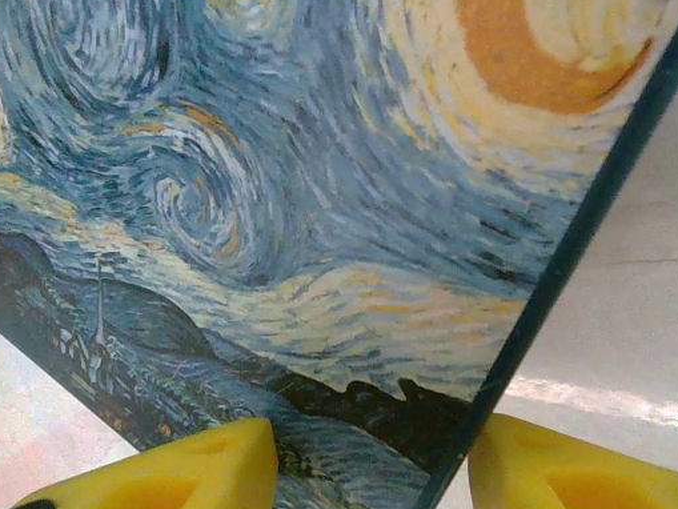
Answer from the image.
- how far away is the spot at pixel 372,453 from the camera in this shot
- Approximately 81 mm
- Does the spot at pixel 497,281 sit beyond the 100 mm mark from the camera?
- No
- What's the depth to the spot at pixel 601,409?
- Approximately 137 mm
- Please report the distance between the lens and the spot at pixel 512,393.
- Approximately 150 mm
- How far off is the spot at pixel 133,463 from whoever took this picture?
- Approximately 74 mm
